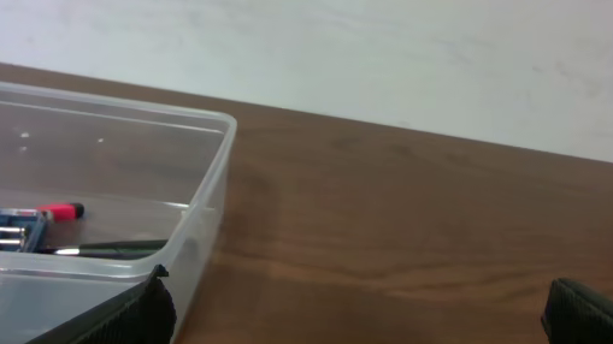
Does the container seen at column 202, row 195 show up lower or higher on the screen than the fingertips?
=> higher
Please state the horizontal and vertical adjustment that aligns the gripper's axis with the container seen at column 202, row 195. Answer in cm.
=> 9.6 centimetres to the left, 4.5 centimetres down
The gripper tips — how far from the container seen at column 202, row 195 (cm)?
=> 17.8 centimetres
